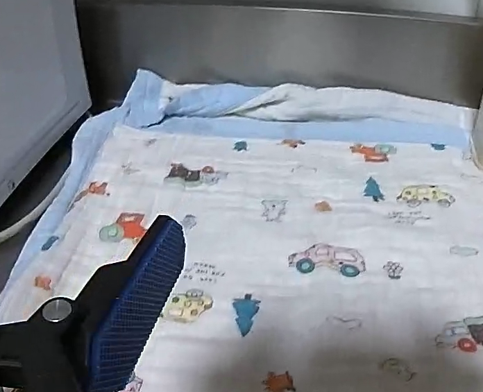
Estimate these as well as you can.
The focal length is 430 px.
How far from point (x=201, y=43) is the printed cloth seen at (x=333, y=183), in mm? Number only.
213
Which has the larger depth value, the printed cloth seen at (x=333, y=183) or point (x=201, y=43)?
point (x=201, y=43)
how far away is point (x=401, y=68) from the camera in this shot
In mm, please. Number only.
412
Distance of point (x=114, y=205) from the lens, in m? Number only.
0.357
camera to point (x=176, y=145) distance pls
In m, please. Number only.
0.417
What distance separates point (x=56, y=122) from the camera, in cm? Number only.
41.0
